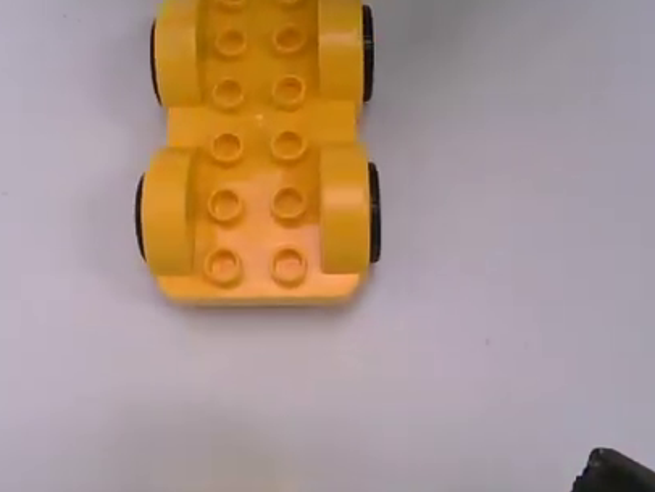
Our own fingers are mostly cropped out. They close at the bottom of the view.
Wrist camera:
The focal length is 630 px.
gripper axis vs the black wheel located at [373, 171]: inside 14 mm? True or false? -> False.
How far does the arm still need to advance before the fingertips are even with the black wheel located at [373, 171]? -> The black wheel located at [373, 171] is 83 mm ahead.
